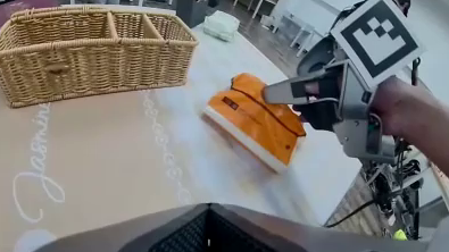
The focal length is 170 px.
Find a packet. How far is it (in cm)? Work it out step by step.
Pixel: (256, 122)
Endpoints: (224, 91), (295, 148)
Span in the image = √((295 − 224)² + (148 − 91)²) = 91 px
True span ≈ 13.7 cm
Depth = focal length × true span ÷ span in the image = 170 × 13.7 ÷ 91 = 25.6 cm
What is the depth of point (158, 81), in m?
0.284
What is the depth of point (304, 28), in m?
3.494
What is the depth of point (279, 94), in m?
0.212
